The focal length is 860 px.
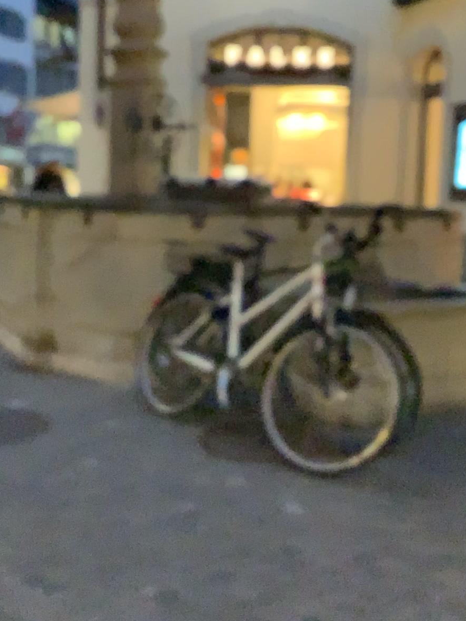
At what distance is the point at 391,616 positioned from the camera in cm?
258

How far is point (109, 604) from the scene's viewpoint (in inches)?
104

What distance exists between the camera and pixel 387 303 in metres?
4.71

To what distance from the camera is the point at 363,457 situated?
12.1 feet

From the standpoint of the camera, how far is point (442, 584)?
276cm

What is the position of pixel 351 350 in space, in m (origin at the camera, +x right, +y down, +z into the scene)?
(0.53, 0.18, 3.86)

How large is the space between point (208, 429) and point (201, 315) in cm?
63

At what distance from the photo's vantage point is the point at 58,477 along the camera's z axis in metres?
3.64

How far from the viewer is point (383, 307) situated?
466cm

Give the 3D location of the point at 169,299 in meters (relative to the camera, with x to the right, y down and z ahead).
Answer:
(-0.36, -0.06, 4.91)

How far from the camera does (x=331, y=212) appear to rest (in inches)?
166

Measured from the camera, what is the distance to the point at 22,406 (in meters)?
4.74

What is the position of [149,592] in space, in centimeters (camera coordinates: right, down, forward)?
(-26, 87, 271)

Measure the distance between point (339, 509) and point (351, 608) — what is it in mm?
729
